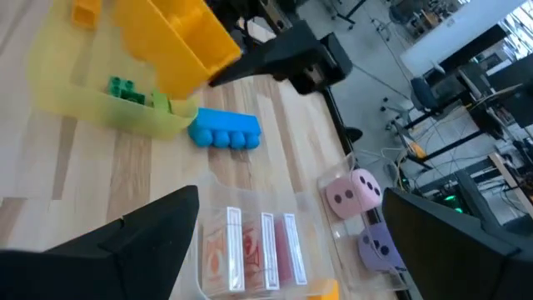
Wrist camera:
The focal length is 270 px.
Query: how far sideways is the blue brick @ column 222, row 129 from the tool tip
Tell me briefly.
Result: 82 mm left, approximately.
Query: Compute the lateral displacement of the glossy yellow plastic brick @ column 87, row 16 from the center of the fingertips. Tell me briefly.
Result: Maybe 268 mm left.
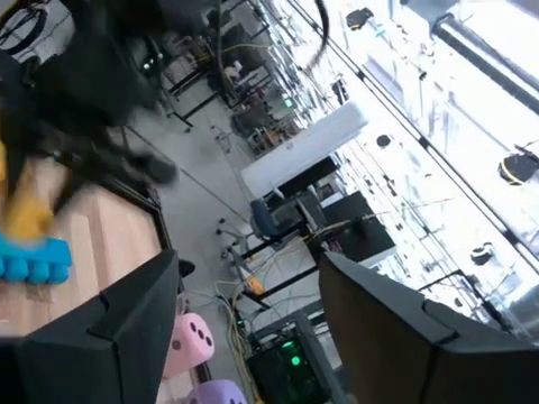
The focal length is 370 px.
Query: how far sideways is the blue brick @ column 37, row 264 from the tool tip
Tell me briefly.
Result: 235 mm left, approximately.
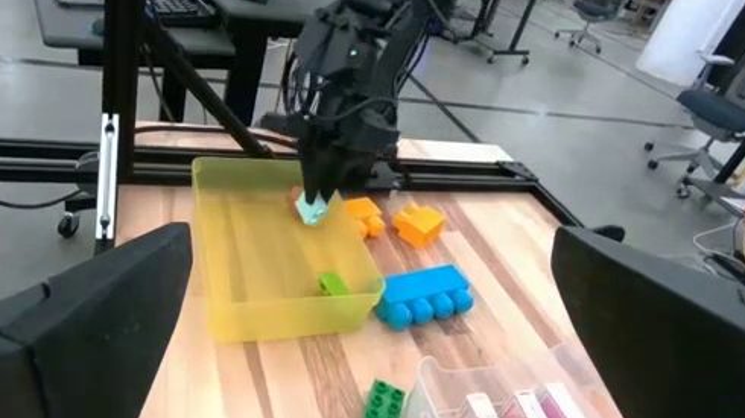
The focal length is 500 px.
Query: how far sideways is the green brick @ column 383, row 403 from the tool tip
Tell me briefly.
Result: 41 mm right, approximately.
